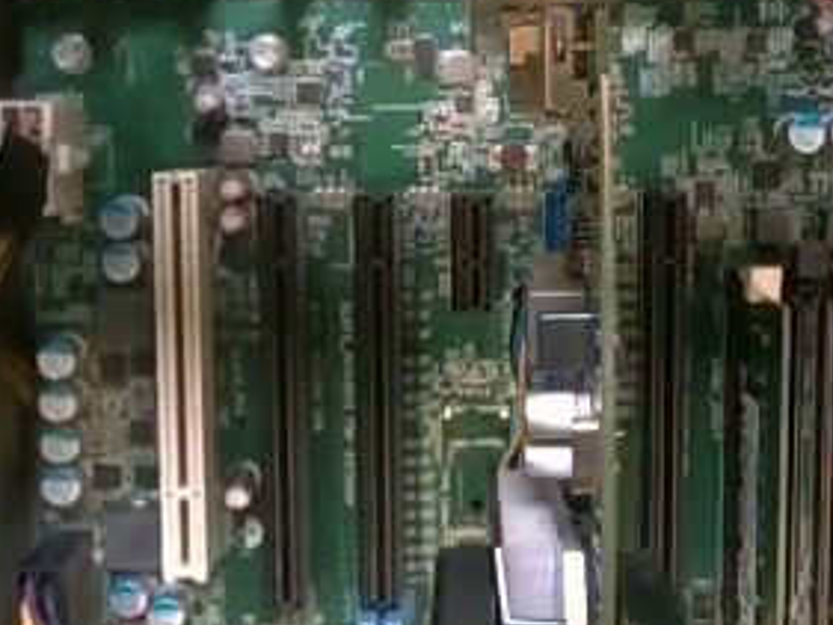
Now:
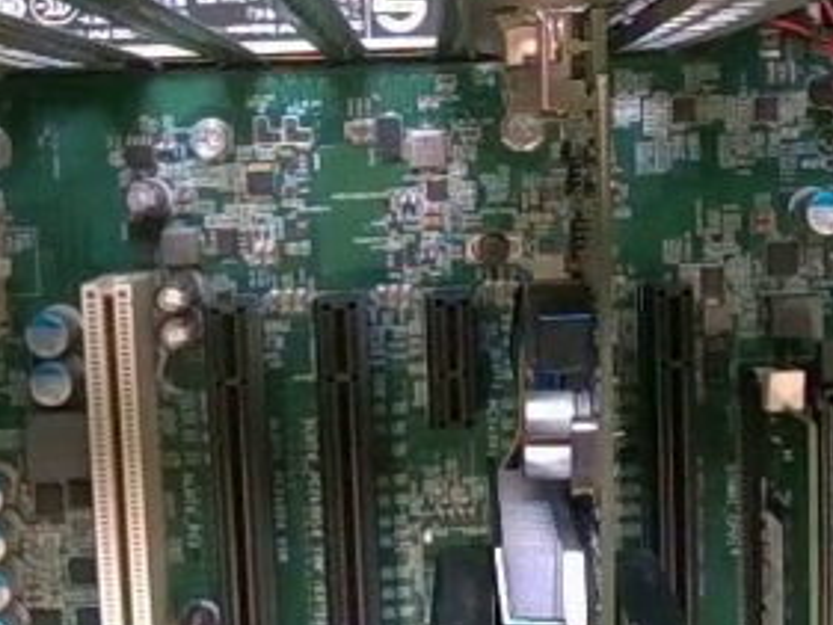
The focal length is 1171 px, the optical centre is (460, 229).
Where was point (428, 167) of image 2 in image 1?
[458, 83]
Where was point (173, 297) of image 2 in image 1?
[232, 188]
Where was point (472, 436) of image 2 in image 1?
[490, 322]
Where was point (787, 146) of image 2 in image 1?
[773, 76]
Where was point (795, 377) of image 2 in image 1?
[774, 273]
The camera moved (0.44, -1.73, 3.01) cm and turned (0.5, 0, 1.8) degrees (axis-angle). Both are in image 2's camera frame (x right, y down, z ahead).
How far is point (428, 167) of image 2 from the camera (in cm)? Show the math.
In image 1: (458, 83)
Lens distortion: small
With the camera's turn undone = (458, 83) rotated by (-0.5, 0, -1.8) degrees = (454, 93)
Disparity in y = 93 - 167 = -74 px
Pixels from centre = 93 - 229 = -136 px
Depth = (focal length * move down - pixels from centre * move ahead) / disparity = (1171 * (-1.73) - (-136) * 3.01) / (-74) = (-2025.83 - (-409.36)) / (-74) = -1616.47 / (-74) = 21.8 cm
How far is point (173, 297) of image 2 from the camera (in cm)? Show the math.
In image 1: (232, 188)
Lens distortion: small
With the camera's turn undone = (232, 188) rotated by (-0.5, 0, -1.8) degrees = (231, 205)
Disparity in y = 205 - 297 = -92 px
Pixels from centre = 205 - 229 = -24 px
Depth = (focal length * move down - pixels from centre * move ahead) / disparity = (1171 * (-1.73) - (-24) * 3.01) / (-92) = (-2025.83 - (-72.24)) / (-92) = -1953.59 / (-92) = 21.2 cm
